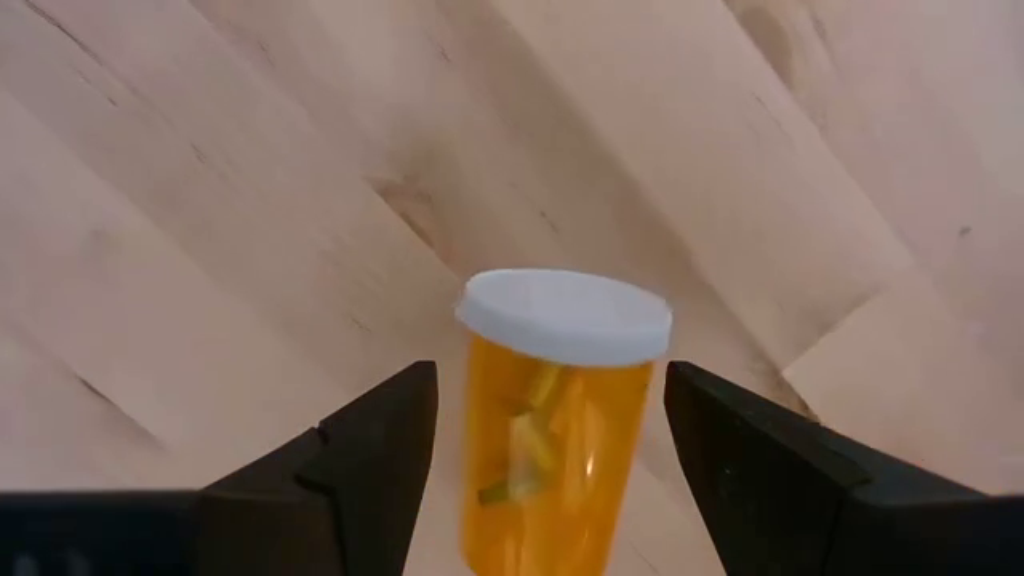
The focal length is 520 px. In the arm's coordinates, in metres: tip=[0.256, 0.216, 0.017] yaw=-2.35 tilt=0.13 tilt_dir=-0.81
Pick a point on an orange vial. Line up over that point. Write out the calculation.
Orange vial: at (551, 440)
Going straight down, the gripper lands at: (558, 376)
Error right in the image ~ -0.001 m
Error up in the image ~ -0.013 m
Image right, in the arm's axes = (cos(yaw), sin(yaw)) = (cos(-2.35), sin(-2.35)) = (-0.703, -0.711)
Image up, in the arm's axes = (-sin(yaw), cos(yaw)) = (0.711, -0.703)
Move = error right * image right + error up * image up = -0.001 * (-0.703, -0.711) + (-0.013) * (0.711, -0.703) = (-0.009, 0.010) m
Goal = tip + move = (0.256, 0.216) + (-0.009, 0.010) = (0.247, 0.226) m
Length of the move = sqrt((-0.009)**2 + 0.010**2) = 0.013 m
Already lined up (within 0.02 m)? 0.013 < 0.02, so yes
